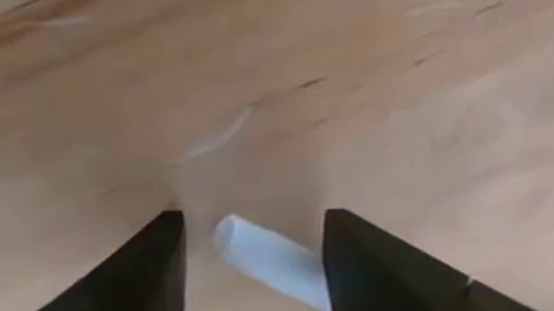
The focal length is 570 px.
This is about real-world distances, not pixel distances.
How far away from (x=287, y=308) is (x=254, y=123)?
0.044 meters

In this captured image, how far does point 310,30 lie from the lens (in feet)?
0.309

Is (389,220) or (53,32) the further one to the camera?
(389,220)

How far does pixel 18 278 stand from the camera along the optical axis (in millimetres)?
100

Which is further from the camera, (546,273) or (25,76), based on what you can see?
(546,273)

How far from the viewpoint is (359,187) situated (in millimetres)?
111

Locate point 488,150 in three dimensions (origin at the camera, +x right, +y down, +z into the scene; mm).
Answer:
(40, -1, 116)

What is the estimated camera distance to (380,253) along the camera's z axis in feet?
0.283

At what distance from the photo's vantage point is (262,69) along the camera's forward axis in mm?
95

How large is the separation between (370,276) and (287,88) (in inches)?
1.32

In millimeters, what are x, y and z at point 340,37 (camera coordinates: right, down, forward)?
(10, -20, 96)

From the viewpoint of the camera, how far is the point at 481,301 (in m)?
0.073

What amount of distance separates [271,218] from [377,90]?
3.1cm

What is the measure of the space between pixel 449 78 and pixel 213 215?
0.161ft

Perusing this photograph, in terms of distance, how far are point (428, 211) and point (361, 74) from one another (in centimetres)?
3.5

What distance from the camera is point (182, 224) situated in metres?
0.099

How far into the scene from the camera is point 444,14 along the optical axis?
0.100m

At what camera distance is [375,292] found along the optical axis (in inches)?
3.29

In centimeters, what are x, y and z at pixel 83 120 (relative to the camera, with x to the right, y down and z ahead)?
(-3.2, -0.6, 9.0)

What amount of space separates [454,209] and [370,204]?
0.062ft

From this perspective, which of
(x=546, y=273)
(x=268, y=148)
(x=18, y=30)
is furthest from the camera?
(x=546, y=273)

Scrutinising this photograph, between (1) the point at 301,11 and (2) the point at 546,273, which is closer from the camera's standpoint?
(1) the point at 301,11

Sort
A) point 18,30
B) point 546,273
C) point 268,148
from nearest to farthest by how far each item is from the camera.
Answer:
point 18,30
point 268,148
point 546,273
